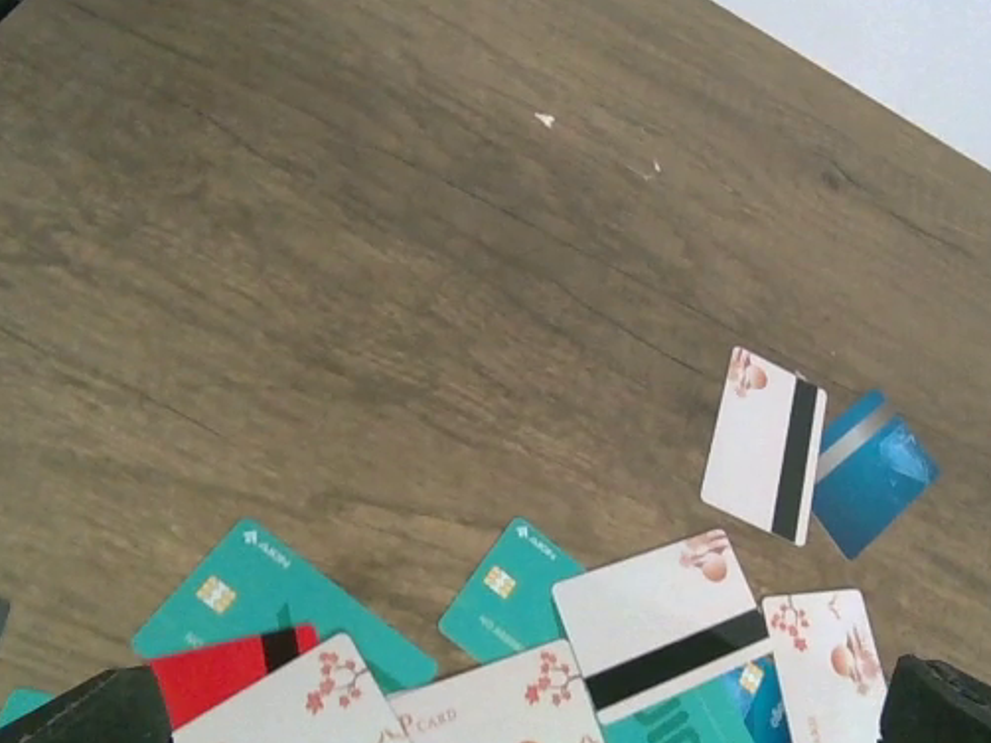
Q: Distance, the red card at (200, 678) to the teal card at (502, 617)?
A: About 10.4 cm.
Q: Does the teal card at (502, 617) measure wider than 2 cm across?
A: yes
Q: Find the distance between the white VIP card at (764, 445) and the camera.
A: Estimated at 35.7 cm.
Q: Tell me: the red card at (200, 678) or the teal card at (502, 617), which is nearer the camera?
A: The red card sits closer.
